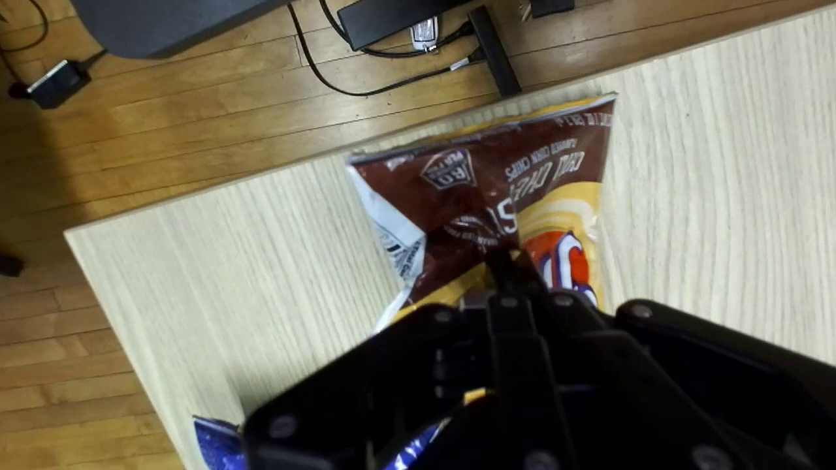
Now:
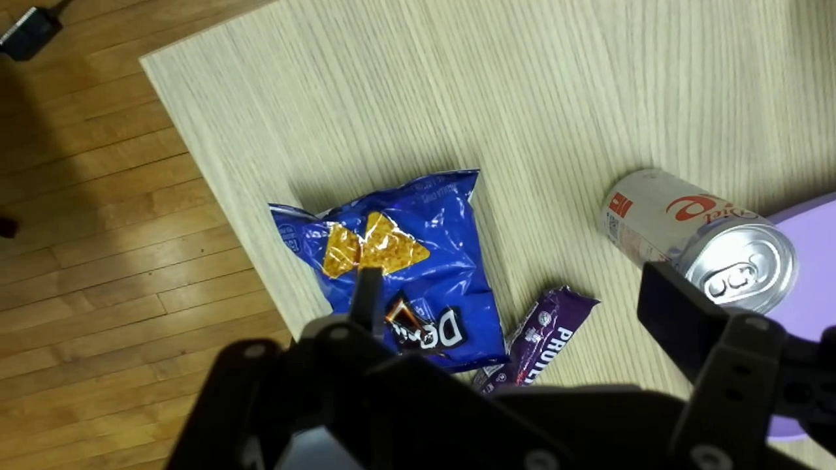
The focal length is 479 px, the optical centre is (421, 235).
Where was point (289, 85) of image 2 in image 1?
[233, 276]
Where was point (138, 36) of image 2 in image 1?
[162, 93]
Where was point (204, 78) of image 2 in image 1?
[137, 259]
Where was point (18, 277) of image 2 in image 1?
[18, 315]
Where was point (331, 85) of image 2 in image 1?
[282, 281]
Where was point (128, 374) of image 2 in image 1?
[113, 423]
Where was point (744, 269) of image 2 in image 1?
out of view
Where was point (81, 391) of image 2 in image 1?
[64, 435]
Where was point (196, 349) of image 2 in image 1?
hidden
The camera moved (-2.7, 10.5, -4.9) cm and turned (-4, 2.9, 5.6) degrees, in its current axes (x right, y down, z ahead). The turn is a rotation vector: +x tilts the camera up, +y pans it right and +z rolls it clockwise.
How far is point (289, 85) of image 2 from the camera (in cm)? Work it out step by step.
Match in image 1: (233, 276)
Lens distortion: small
Without the rotation = (233, 276) rotated by (4, -2.9, -5.6) degrees = (209, 263)
Parallax in y = 263 - 85 = 178 px
Pixels from centre = 263 - 235 = 28 px
Depth = (focal length × move down - pixels from centre × move ahead) / parallax = (479 × 10.5 - 28 × (-4.9)) / 178 = (5029.5 - (-137.2)) / 178 = 5166.7 / 178 = 29.0 cm
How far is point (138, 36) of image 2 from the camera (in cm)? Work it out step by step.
Match in image 1: (162, 93)
Lens distortion: small
Without the rotation = (162, 93) rotated by (4, -2.9, -5.6) degrees = (108, 80)
Parallax in y = 80 - 36 = 44 px
Pixels from centre = 80 - 235 = -155 px
Depth = (focal length × move down - pixels from centre × move ahead) / parallax = (479 × 10.5 - (-155) × (-4.9)) / 44 = (5029.5 - 759.5) / 44 = 4270 / 44 = 97.0 cm
